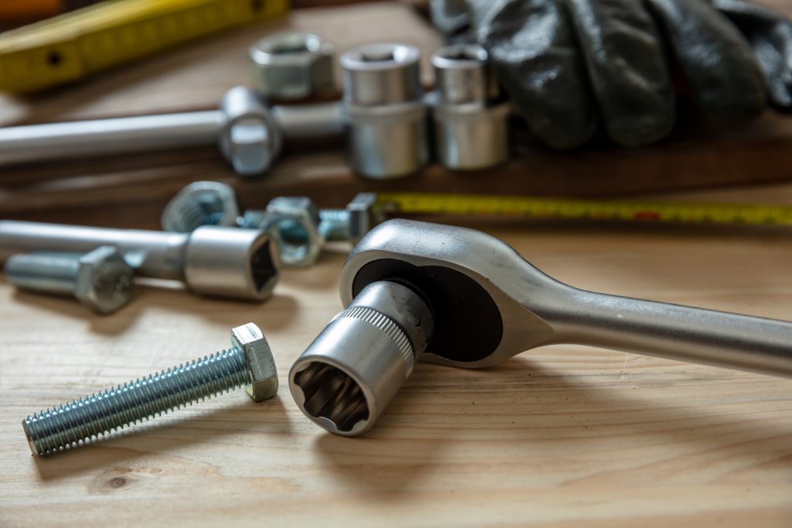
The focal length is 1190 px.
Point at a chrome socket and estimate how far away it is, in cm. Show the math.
Position in the image: (362, 358)
Opposite edges: (312, 420), (414, 292)
Size in the image = √((414 − 312)² + (420 − 292)²) = 164 px
Physical size ≈ 4.2 cm
Depth = focal length × physical size / size in the image = 1190 × 4.2 / 164 = 30.5 cm
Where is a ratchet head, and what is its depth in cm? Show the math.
Position in the image: (459, 289)
Opposite edges: (358, 243), (553, 332)
Size in the image = √((553 − 358)² + (332 − 243)²) = 214 px
Physical size ≈ 5.7 cm
Depth = focal length × physical size / size in the image = 1190 × 5.7 / 214 = 31.7 cm
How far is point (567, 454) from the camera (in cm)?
30.1
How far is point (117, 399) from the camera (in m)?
0.310
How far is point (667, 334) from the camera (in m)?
0.298
